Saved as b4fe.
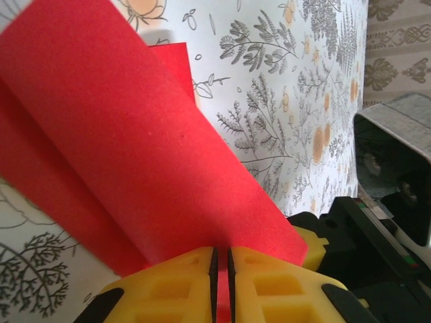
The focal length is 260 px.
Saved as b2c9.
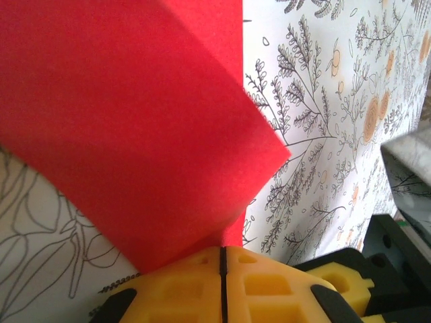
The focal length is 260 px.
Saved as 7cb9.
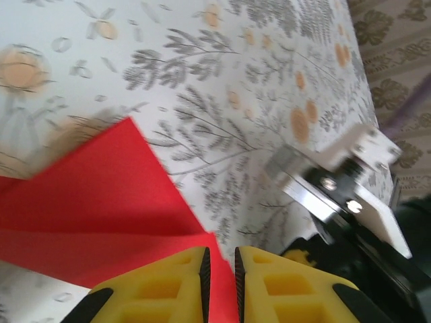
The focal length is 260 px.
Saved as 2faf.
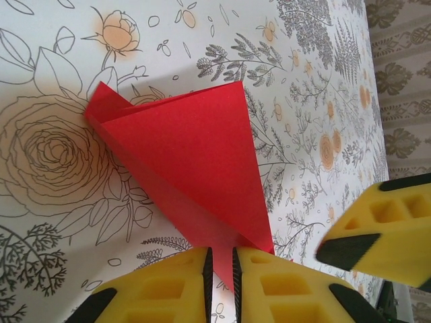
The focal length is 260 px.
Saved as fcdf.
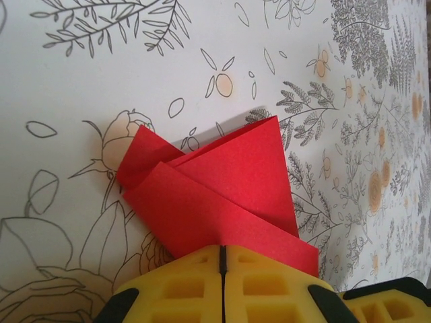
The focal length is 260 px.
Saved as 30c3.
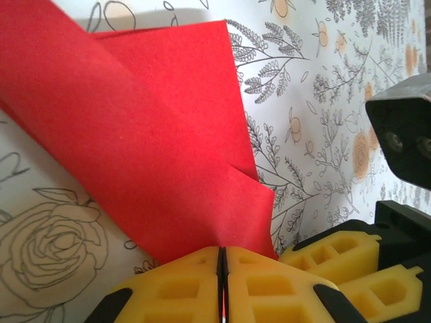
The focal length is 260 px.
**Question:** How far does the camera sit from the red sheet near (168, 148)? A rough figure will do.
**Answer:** ~8 cm

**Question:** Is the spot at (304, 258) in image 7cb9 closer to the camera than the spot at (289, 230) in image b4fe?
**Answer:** no

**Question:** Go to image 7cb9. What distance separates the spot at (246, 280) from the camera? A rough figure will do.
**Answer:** ~7 cm

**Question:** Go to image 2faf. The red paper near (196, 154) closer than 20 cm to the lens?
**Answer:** yes

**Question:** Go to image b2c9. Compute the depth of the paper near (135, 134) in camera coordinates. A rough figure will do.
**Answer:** ~6 cm

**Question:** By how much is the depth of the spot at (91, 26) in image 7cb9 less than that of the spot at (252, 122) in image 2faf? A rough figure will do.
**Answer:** 5 cm

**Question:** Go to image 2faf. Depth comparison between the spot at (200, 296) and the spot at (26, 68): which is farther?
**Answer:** the spot at (26, 68)

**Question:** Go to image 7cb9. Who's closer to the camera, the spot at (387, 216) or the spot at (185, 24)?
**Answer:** the spot at (387, 216)

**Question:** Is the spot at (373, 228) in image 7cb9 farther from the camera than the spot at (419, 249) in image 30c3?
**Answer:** yes

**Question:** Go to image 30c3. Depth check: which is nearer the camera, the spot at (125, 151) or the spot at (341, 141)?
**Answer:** the spot at (125, 151)

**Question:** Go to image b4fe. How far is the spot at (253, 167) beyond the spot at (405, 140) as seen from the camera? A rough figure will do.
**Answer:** ~8 cm

